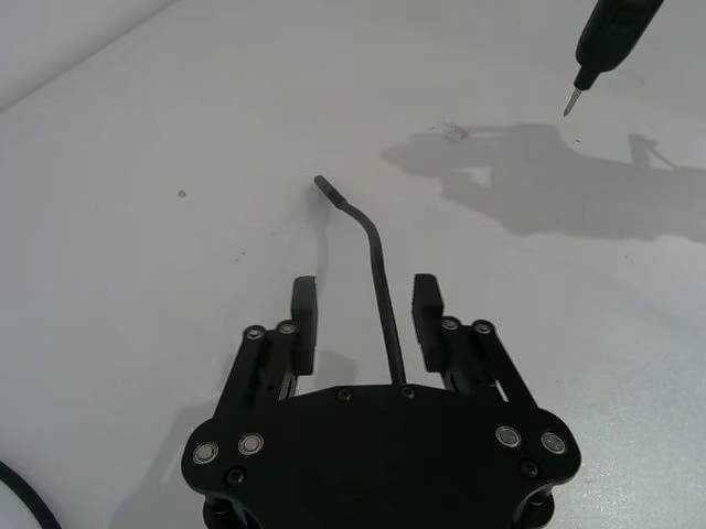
> Check which of the worktop at 166,220 and the spot at 618,470 is farther from the camera.
worktop at 166,220
